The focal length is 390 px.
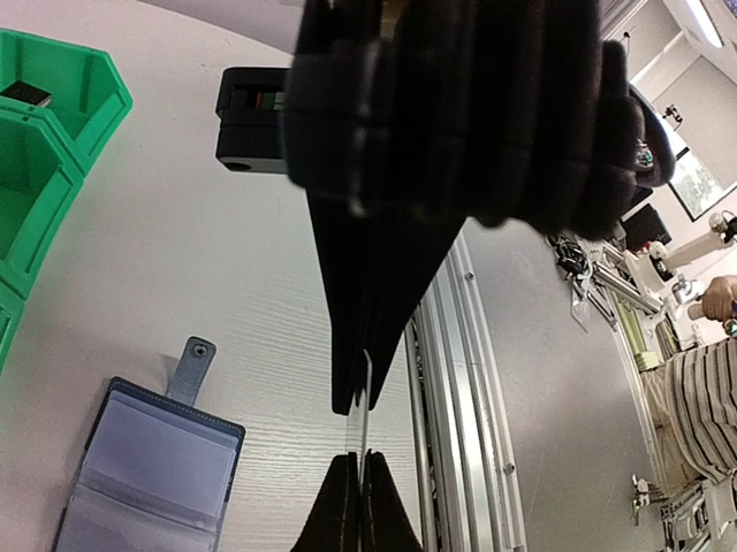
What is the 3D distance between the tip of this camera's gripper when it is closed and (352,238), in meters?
0.062

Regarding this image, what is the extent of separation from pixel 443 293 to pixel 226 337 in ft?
0.842

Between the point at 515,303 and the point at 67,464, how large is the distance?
1.758 feet

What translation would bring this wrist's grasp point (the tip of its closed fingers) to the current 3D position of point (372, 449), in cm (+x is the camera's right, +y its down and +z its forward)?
(1.3, 10.0, 21.8)

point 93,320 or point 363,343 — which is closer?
point 363,343

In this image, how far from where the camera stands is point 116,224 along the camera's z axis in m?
0.297

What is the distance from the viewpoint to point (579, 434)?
44.7 cm

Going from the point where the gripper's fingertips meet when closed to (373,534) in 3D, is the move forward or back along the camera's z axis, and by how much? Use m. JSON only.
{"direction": "back", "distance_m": 0.032}

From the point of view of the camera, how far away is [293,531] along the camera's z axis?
23.8 centimetres

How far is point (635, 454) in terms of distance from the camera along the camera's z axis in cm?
50.2

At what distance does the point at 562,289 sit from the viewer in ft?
2.062

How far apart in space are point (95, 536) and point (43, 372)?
0.117 m

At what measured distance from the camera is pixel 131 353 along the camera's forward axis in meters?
0.251

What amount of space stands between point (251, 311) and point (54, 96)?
0.316 meters

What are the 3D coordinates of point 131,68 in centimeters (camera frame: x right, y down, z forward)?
(-29.3, -26.1, 40.7)

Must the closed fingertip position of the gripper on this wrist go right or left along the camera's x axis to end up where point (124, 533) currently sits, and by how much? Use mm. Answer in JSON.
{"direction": "left", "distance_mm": 144}

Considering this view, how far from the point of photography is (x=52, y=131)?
22.7 cm

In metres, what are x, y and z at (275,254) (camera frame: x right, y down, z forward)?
(-0.078, -0.014, 0.372)

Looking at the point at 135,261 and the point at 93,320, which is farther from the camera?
the point at 135,261

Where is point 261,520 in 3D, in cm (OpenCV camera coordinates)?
(-6.7, 17.7, 23.3)

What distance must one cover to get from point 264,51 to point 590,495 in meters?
0.839

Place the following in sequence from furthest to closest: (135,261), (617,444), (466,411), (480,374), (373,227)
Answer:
(617,444) > (480,374) > (466,411) > (135,261) > (373,227)

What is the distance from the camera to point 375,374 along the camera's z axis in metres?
0.120

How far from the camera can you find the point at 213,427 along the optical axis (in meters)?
0.248

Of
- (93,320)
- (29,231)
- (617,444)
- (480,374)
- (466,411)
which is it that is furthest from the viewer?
(617,444)

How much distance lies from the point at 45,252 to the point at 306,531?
279 millimetres

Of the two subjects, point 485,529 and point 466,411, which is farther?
point 466,411
